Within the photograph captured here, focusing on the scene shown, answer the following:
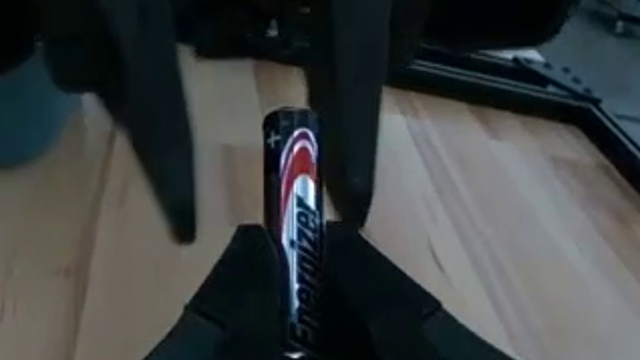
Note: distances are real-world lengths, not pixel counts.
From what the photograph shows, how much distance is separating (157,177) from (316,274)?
3.5cm

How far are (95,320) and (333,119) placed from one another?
18.1 cm

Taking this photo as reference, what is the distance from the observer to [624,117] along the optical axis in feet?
10.051

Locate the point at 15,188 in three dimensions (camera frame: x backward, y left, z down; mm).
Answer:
(-306, 150, 4)

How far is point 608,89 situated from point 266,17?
342.8 cm

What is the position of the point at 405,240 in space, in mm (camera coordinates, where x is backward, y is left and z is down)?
(-381, -46, 33)

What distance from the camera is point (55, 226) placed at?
29.5 centimetres

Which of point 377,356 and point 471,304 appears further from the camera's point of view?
point 471,304

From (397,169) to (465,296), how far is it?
0.358ft

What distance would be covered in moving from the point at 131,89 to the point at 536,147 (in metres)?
0.469

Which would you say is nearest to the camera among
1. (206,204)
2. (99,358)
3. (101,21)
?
(101,21)

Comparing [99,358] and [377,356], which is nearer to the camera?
[377,356]

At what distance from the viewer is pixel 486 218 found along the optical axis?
1.404 feet

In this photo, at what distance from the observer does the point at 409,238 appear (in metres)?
0.385

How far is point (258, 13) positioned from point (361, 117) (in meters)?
0.072

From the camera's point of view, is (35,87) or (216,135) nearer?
(35,87)

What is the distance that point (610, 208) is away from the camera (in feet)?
1.624

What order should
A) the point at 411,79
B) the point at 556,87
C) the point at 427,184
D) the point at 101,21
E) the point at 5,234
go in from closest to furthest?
the point at 101,21, the point at 5,234, the point at 427,184, the point at 411,79, the point at 556,87

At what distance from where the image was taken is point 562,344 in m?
0.353

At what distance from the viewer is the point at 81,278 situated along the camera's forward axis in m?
0.277

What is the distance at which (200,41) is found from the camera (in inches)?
7.23

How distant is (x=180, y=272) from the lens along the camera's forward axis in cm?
30.0

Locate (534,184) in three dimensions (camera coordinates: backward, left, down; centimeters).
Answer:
(-48.7, -14.7, 0.2)
